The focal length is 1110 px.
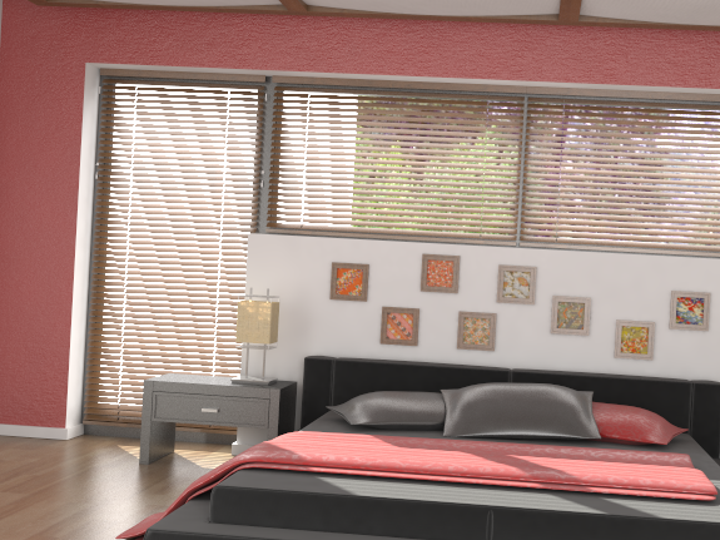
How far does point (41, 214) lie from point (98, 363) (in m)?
0.90

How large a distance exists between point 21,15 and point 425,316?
2.82m

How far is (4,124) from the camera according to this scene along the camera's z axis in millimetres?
6384

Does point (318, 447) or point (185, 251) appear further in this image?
point (185, 251)

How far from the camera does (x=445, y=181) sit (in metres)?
6.23

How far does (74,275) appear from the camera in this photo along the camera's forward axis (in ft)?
20.7

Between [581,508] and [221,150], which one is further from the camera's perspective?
[221,150]

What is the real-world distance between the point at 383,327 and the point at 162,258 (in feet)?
4.68

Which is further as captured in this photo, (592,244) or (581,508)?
(592,244)

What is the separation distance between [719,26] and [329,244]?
7.56 ft

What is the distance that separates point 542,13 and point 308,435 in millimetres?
2461

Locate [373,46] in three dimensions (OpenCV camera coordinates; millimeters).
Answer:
(77, -1212, 6055)

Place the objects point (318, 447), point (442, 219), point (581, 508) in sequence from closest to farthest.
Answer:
1. point (581, 508)
2. point (318, 447)
3. point (442, 219)

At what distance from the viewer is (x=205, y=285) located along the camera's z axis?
6.37m

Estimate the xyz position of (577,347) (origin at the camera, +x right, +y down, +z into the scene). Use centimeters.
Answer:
(115, 41, 578)

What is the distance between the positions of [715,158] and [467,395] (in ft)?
6.63

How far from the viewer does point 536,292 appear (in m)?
5.81

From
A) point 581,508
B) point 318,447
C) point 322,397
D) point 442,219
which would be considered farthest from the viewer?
point 442,219

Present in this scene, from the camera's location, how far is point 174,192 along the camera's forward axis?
6477mm

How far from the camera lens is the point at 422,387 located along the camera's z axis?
5717 millimetres

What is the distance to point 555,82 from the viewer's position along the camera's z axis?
5.90 meters

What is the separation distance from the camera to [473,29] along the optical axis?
5971mm

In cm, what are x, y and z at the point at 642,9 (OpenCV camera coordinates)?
(134, -123, 517)
